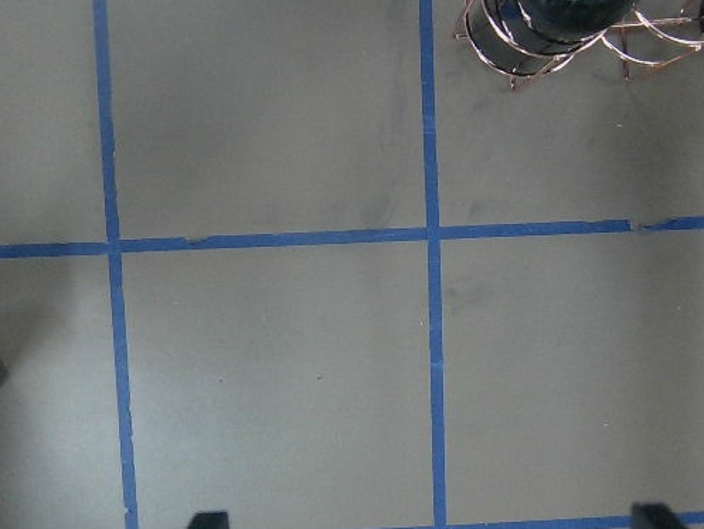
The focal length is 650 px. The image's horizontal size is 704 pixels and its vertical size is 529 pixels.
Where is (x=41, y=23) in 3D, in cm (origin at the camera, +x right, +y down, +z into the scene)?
(-23.0, -17.9, 49.8)

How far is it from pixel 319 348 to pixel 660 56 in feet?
1.130

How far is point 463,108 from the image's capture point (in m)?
0.497

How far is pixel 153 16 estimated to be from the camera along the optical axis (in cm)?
49.6

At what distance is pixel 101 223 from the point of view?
0.508m

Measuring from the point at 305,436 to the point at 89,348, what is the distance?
0.591 feet

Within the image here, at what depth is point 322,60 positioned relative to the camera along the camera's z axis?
49.6 centimetres

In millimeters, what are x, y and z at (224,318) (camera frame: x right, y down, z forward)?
(-98, 42, 512)

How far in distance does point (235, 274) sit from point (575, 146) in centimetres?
27.9

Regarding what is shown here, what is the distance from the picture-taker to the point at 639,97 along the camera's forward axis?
494mm

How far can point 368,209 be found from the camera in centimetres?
50.3

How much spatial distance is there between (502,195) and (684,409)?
8.93 inches

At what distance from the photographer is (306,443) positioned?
517mm

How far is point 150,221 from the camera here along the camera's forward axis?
0.507 m

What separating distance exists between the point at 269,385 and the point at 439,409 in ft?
0.443

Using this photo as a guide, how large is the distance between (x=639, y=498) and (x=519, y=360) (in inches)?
5.97

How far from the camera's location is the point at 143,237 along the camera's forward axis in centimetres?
50.8

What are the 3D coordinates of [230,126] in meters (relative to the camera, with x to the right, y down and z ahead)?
(-0.092, -0.104, 0.501)
